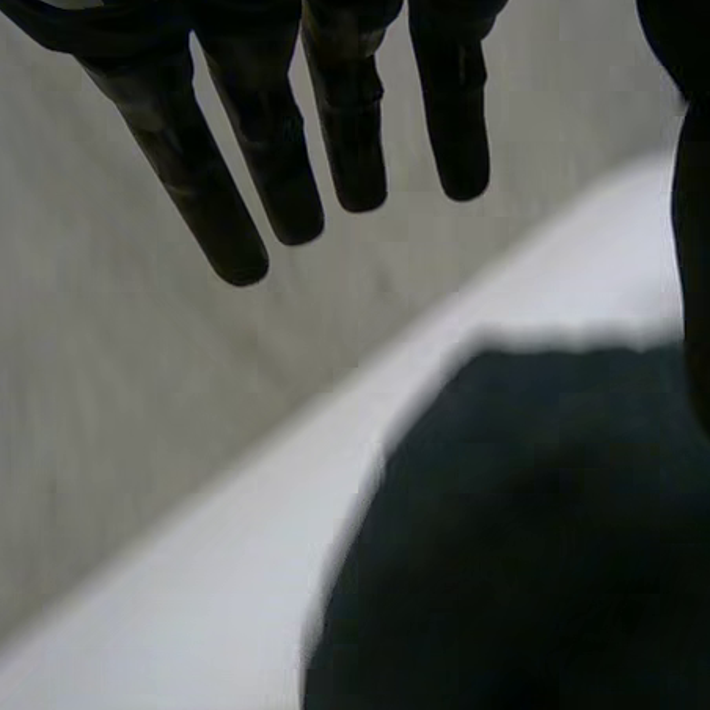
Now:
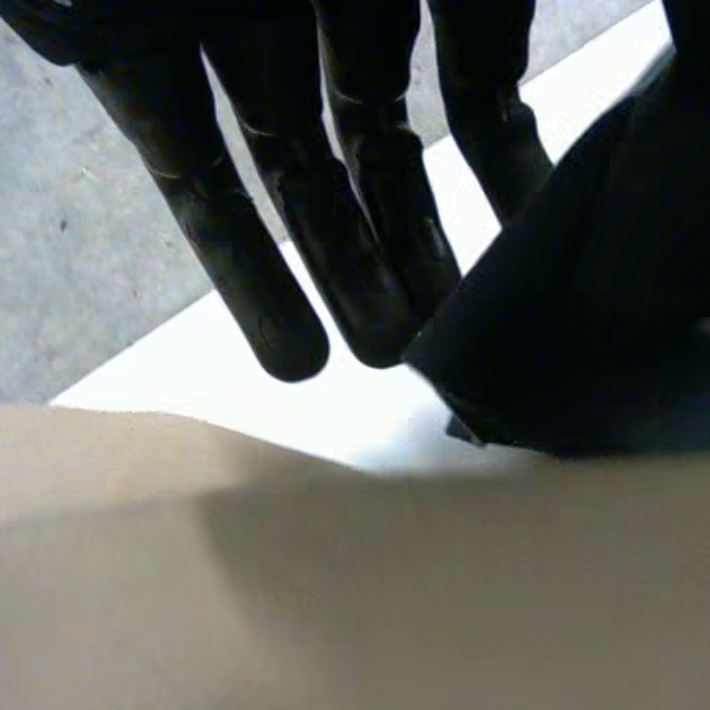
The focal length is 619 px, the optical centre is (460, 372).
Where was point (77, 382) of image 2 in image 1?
[59, 611]
